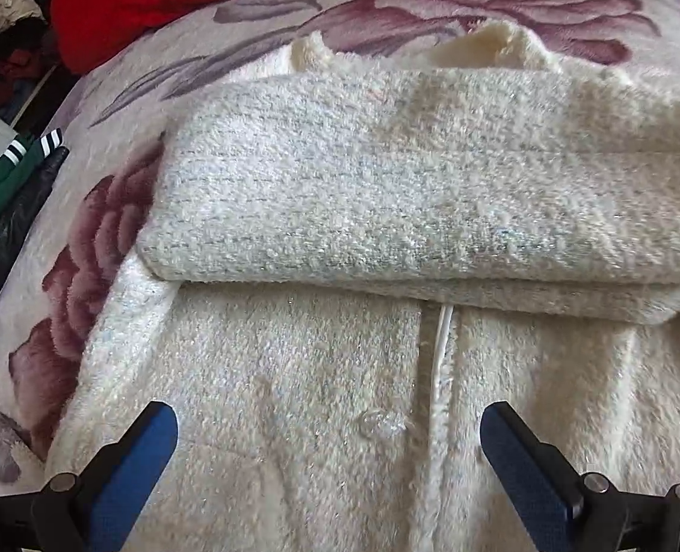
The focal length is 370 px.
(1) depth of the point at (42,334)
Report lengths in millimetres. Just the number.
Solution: 301
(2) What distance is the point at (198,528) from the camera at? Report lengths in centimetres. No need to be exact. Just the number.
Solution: 16
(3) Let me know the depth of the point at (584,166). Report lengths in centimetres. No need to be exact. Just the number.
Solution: 16
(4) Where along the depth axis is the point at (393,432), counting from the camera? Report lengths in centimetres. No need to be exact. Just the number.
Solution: 17
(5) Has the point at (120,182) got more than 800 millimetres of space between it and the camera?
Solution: No.
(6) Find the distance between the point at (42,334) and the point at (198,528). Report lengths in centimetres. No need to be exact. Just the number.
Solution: 29
